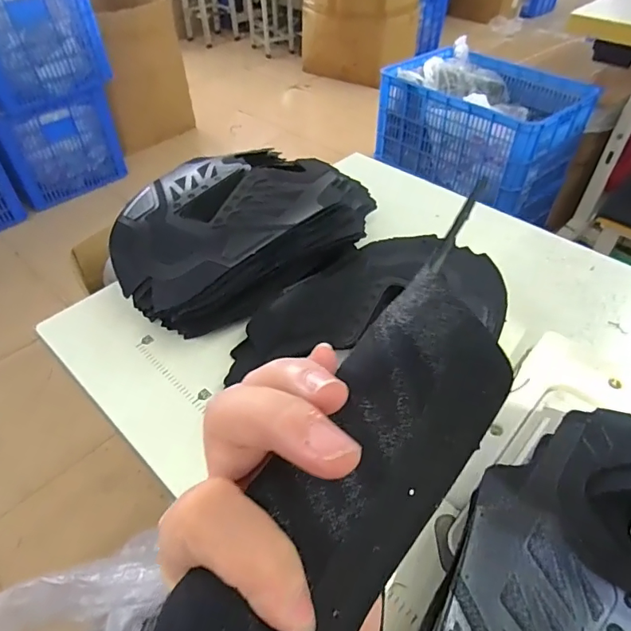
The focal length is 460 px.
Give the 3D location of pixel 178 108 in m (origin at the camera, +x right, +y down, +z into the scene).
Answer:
(-0.750, -1.128, 2.511)

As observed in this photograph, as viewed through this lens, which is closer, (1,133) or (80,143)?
(1,133)

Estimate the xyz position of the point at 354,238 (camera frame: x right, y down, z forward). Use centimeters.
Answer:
(4.5, -8.8, 52.5)

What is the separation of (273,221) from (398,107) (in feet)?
4.252

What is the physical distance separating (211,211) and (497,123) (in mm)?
1156

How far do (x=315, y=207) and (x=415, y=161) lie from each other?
1.242 m

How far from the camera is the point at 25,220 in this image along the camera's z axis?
2015mm

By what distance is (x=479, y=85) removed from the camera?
5.298ft

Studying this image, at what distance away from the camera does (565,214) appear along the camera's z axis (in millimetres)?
1685

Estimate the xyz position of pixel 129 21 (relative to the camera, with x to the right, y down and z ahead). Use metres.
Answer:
(-0.882, -1.396, 2.183)

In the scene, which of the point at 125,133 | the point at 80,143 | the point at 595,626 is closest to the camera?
the point at 595,626

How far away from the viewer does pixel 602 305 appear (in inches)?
20.16

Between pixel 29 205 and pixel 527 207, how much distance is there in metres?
2.028

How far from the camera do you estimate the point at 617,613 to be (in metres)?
0.249

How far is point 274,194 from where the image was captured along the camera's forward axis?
513mm

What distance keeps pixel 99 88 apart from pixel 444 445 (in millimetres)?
2340

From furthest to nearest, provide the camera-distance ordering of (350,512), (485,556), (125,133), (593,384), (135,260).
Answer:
(125,133) → (135,260) → (593,384) → (485,556) → (350,512)

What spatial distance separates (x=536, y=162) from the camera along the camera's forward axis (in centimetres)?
140.6

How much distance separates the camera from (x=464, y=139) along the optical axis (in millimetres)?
1457

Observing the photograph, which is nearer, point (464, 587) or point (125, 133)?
point (464, 587)

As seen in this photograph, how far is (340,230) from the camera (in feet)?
1.699

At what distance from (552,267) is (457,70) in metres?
1.288

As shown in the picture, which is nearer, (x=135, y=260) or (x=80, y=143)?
(x=135, y=260)
